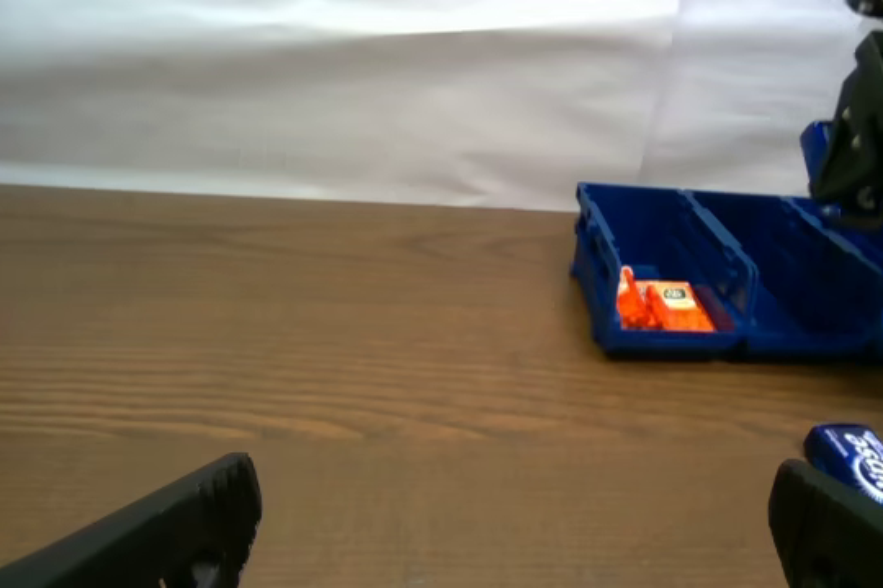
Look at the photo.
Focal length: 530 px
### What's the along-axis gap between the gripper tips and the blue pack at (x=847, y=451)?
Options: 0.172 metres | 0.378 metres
0.172 metres

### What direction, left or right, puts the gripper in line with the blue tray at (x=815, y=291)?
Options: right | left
right

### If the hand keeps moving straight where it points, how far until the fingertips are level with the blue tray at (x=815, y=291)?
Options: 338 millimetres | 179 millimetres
338 millimetres

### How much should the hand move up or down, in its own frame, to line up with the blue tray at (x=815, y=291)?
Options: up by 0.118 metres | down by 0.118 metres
down by 0.118 metres

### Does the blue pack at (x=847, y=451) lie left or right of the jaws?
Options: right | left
right

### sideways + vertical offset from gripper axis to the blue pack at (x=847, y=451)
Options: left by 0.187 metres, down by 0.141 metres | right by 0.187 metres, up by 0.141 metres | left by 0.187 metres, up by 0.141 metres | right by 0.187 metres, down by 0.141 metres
right by 0.187 metres, down by 0.141 metres

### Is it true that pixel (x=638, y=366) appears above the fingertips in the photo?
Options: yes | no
yes

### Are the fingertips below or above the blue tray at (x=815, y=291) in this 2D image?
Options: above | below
below

